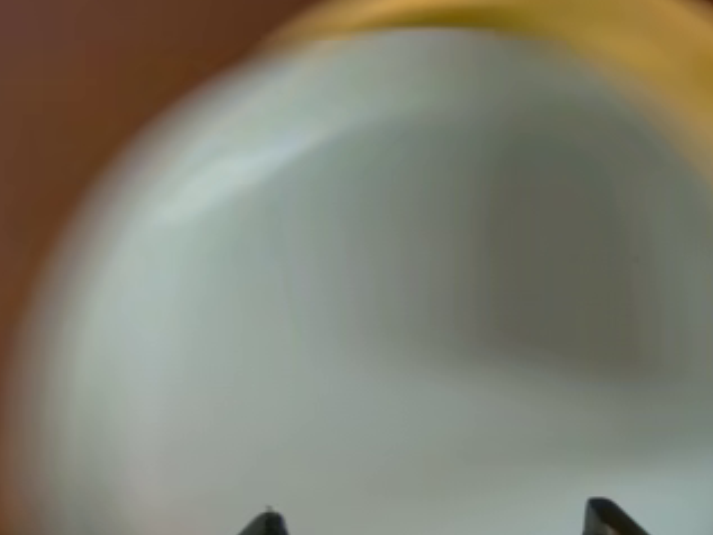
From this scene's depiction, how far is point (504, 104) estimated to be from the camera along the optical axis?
18.3 cm

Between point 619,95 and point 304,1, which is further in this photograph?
point 304,1

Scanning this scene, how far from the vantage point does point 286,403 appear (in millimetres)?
212

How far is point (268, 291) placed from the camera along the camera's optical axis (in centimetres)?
21.8

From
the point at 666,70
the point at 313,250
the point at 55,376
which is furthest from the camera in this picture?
the point at 55,376

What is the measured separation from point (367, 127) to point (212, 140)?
5.8cm

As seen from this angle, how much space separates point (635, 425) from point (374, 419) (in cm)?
6.9

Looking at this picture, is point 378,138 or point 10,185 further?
point 10,185

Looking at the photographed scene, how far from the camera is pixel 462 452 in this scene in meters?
0.181

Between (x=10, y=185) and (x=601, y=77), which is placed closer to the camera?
(x=601, y=77)

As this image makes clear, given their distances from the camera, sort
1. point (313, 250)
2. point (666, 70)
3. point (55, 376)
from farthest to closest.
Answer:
point (55, 376)
point (313, 250)
point (666, 70)

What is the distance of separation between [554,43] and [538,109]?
0.016 metres

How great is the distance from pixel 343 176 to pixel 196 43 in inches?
3.01

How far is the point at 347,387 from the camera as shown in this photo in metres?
0.201

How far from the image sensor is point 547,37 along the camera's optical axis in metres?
0.177

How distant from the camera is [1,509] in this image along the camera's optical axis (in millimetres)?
279

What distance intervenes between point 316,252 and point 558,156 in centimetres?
7.4

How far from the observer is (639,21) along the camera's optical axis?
16.6 centimetres

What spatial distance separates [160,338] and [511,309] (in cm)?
12.0

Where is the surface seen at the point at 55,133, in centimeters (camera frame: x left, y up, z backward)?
(11.0, 4.9, -28.0)

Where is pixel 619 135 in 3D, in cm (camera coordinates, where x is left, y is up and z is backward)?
(-6.2, 3.1, -16.7)

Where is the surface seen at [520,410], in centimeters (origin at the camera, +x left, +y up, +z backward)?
(-4.0, -3.5, -17.4)

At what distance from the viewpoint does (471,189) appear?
0.187 m
